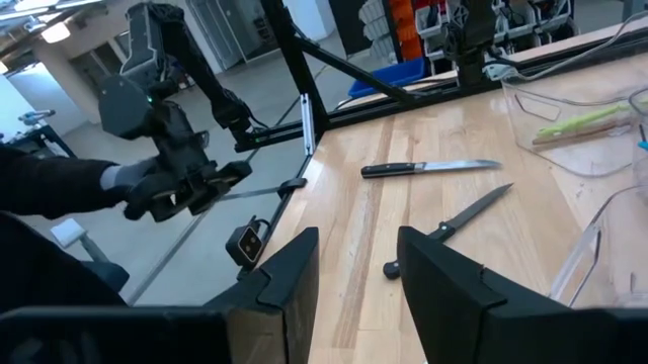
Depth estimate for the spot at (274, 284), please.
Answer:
0.066 m
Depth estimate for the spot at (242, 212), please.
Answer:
2.427 m
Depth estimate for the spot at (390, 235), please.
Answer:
0.450 m
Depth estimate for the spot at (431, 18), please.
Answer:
2.238 m
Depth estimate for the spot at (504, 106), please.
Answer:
0.613 m
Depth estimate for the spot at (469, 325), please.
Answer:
0.063 m
